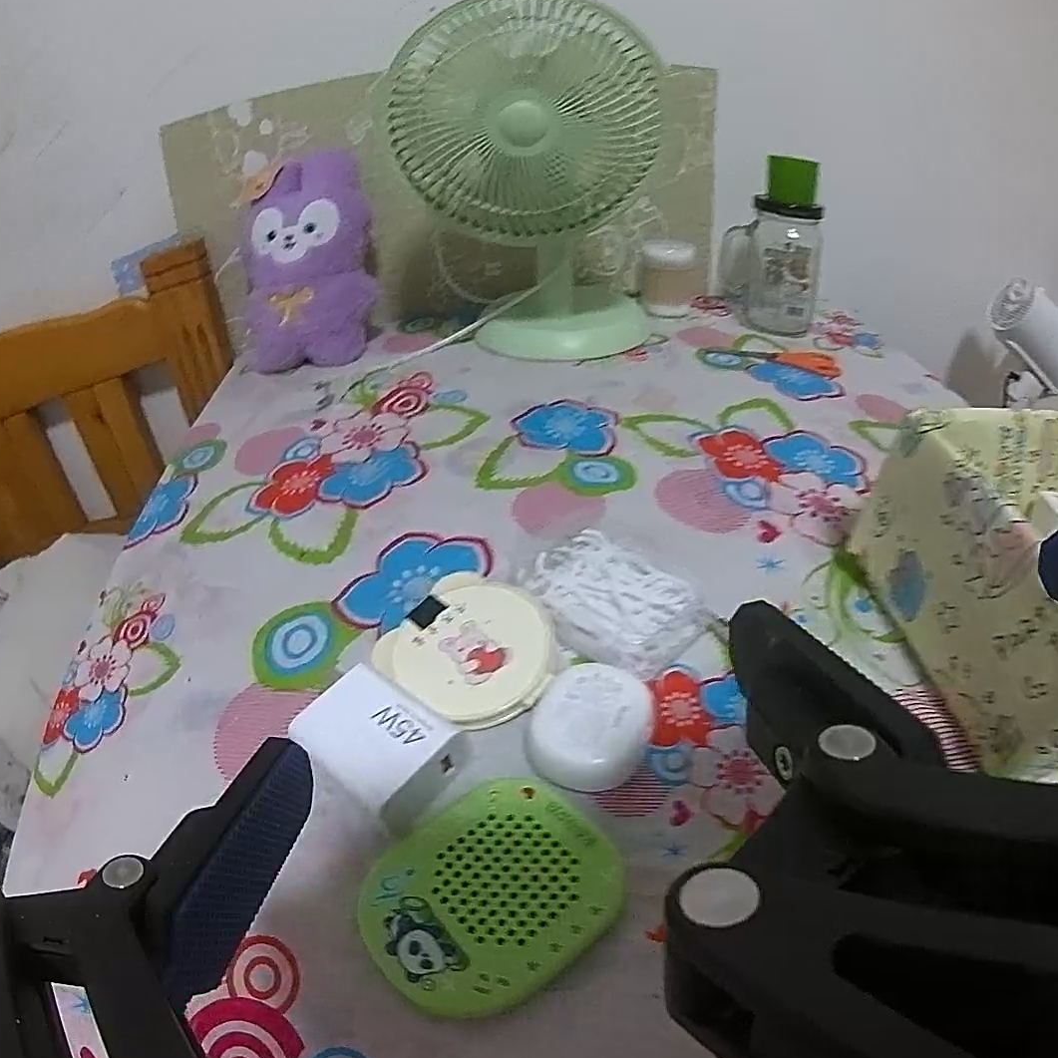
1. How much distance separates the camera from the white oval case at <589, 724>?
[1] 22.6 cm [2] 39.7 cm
1
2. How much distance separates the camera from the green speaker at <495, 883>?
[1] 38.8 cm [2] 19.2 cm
2
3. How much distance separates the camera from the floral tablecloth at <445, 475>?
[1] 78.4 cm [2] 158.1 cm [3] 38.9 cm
3
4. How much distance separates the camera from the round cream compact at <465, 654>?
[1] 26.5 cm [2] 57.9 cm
1
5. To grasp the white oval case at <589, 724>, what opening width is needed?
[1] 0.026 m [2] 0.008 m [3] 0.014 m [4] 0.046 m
4
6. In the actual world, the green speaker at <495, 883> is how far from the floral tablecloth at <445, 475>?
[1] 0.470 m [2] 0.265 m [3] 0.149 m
2
